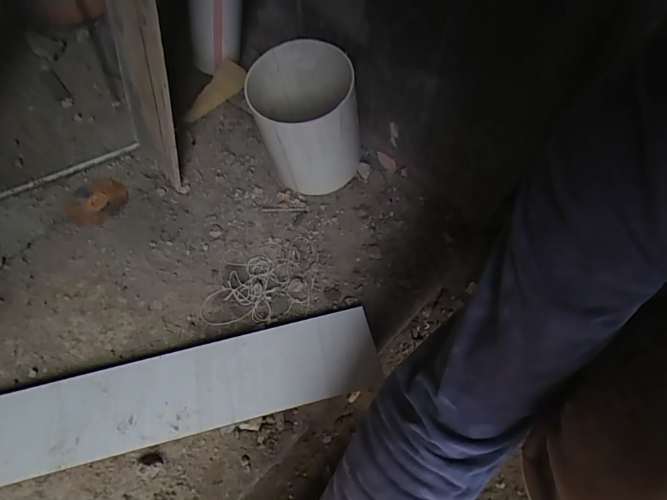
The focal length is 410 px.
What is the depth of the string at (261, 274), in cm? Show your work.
Opposite edges: (203, 300), (318, 270)
True span ≈ 16.1 cm
Span in the image = √((318 - 203)² + (300 - 270)²) = 119 px
Depth = focal length × true span / span in the image = 410 × 16.1 / 119 = 55.5 cm
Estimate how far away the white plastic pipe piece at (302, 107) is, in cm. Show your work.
Opposite edges: (301, 38), (302, 194)
True span ≈ 22.1 cm
Span in the image = √((302 - 301)² + (194 - 38)²) = 156 px
Depth = focal length × true span / span in the image = 410 × 22.1 / 156 = 58.1 cm
